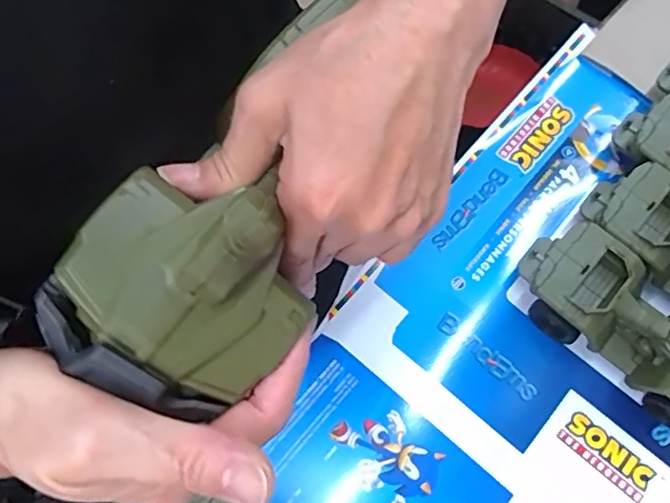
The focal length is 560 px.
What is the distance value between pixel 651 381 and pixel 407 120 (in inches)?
12.95

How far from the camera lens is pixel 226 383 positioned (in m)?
0.200

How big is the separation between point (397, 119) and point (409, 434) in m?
0.328

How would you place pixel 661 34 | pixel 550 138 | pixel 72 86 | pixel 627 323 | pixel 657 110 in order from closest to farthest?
pixel 72 86, pixel 627 323, pixel 657 110, pixel 550 138, pixel 661 34

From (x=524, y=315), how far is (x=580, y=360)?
60 millimetres

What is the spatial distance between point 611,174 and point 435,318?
8.78 inches

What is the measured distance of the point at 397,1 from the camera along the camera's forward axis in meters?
0.193

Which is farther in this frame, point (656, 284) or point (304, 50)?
point (656, 284)

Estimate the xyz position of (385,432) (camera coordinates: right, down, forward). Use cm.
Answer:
(4.3, 14.8, 45.8)

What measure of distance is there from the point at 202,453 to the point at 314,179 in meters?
0.094

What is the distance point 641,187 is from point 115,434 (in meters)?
0.428

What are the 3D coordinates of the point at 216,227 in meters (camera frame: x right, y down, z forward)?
(-0.039, -0.008, 0.193)

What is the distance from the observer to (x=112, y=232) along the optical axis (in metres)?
0.191

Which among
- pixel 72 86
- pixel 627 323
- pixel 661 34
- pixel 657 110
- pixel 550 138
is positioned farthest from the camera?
pixel 661 34

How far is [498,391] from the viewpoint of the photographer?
46.1 centimetres

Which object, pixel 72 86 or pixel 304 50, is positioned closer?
pixel 72 86

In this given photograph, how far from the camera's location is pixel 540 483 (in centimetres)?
43.3

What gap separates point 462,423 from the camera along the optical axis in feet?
1.487

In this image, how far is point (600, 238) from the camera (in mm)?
429

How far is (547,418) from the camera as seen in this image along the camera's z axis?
0.449 m

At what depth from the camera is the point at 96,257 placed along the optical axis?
190mm

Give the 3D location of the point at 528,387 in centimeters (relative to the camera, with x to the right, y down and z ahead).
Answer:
(16.3, 11.5, 45.9)

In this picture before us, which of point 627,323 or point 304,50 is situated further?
point 627,323
